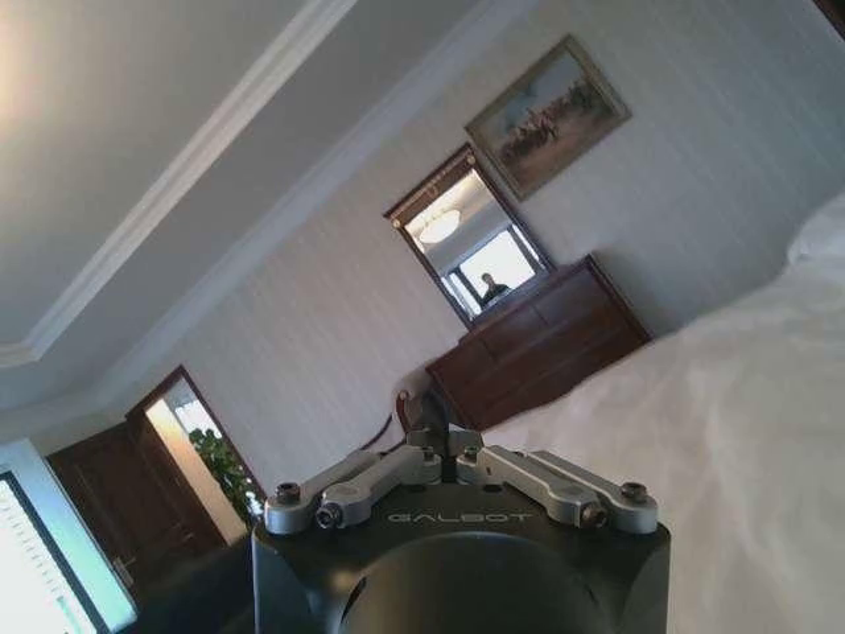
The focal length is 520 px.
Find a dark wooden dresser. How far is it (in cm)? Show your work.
Location: (573, 326)
Edges: (451, 402), (619, 295)
Size in pixels = √((619 - 451)² + (402 - 295)²) = 199 px
Physical size ≈ 113.6 cm
Depth = focal length × physical size / size in pixels = 520 × 113.6 / 199 = 296.8 cm
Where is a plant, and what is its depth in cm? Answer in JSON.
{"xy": [215, 452], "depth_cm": 502.1}
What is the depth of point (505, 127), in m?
3.230
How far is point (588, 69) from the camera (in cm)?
301.4
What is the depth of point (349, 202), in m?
3.690
